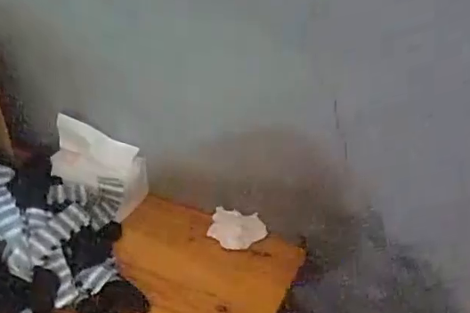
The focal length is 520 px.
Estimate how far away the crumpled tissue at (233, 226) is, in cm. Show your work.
Endpoints: (206, 232), (268, 232)
Real span: about 8.9 cm
Apparent span = 268 - 206 = 62 px
Distance from the camera = focal length * real span / apparent span = 520 * 8.9 / 62 = 74.6 cm
